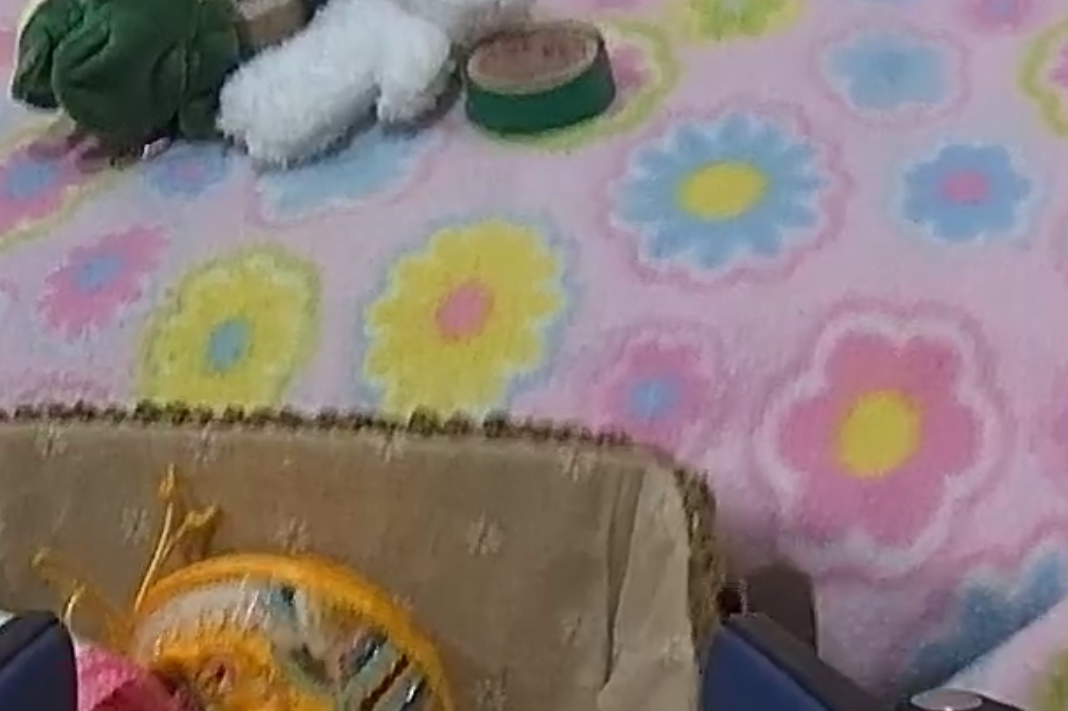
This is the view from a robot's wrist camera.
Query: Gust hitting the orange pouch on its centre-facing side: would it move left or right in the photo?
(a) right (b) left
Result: (b)
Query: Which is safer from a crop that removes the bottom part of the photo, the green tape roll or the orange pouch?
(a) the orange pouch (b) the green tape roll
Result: (b)
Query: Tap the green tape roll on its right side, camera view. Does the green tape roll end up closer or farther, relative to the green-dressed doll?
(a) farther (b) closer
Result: (b)
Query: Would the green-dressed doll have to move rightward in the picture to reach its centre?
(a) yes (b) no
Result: (a)
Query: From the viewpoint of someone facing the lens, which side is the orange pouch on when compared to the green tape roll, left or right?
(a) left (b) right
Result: (b)
